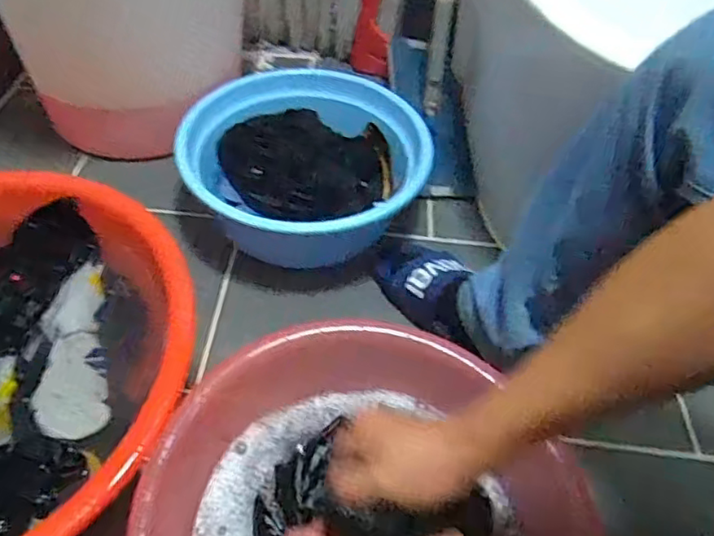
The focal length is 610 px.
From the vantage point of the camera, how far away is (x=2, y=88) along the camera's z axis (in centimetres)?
102.0

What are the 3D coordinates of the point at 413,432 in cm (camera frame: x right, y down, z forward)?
(3.7, 11.3, 44.7)

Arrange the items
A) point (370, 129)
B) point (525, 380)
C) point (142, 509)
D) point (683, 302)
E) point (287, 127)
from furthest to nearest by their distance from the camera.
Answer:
1. point (370, 129)
2. point (287, 127)
3. point (142, 509)
4. point (525, 380)
5. point (683, 302)

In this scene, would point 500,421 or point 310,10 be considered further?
point 310,10

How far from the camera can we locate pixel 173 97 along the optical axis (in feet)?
3.910

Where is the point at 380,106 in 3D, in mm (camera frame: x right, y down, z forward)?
(36, -280, 1019)

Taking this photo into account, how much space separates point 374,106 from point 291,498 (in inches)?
25.62

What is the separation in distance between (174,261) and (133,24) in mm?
590

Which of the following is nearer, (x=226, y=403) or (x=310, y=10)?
(x=226, y=403)

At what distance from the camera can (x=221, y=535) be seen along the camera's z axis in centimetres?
61.1

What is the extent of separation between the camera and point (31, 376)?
25.80 inches

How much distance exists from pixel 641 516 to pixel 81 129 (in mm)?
993

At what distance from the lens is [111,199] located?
74.1cm

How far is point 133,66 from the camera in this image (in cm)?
110.5

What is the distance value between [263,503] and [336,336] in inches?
7.19

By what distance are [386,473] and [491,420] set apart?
0.267ft

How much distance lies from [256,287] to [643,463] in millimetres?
538

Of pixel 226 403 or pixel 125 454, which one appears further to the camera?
pixel 226 403

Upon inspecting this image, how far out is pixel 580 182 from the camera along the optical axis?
0.599 metres

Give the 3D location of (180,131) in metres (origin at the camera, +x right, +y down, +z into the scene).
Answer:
(-0.268, -0.207, 0.871)

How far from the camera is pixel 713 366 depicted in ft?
1.298

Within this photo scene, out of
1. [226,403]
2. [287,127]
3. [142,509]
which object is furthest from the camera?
[287,127]

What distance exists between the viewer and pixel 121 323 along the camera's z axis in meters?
0.716
